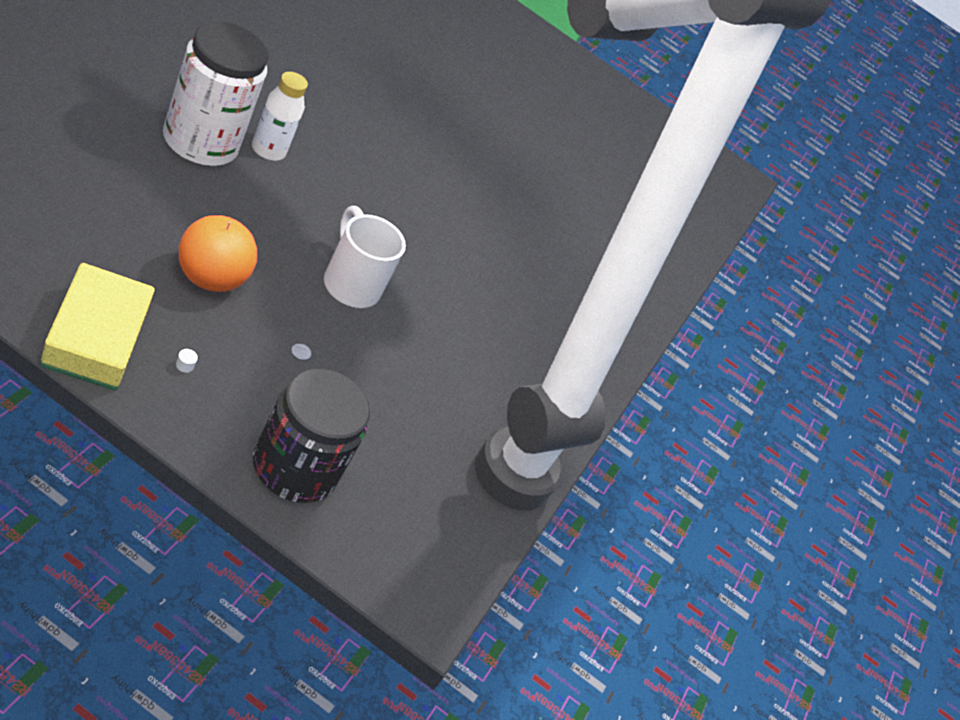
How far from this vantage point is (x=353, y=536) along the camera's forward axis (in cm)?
119.2

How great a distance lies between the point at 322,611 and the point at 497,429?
1.00m

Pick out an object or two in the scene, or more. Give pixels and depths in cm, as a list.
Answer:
- mug (358,268): 135.0 cm

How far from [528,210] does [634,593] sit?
1123mm

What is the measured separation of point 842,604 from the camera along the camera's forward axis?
2.73 m

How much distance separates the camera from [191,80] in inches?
53.68

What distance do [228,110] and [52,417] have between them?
1.04 m

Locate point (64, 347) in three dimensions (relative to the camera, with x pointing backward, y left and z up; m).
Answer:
(-1.153, 0.379, 0.011)

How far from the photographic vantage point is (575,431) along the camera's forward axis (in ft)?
4.02

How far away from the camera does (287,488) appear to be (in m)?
1.17

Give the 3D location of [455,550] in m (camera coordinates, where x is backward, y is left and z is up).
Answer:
(-1.230, 0.024, -0.185)

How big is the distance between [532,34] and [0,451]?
1.13m

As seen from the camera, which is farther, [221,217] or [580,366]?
[221,217]

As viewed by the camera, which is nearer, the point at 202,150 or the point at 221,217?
the point at 221,217

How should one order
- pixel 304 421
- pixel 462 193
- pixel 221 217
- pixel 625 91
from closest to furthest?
1. pixel 304 421
2. pixel 221 217
3. pixel 462 193
4. pixel 625 91

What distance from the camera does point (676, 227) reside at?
1.09 metres

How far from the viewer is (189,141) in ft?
4.63

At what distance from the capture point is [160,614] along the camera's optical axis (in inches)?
81.52
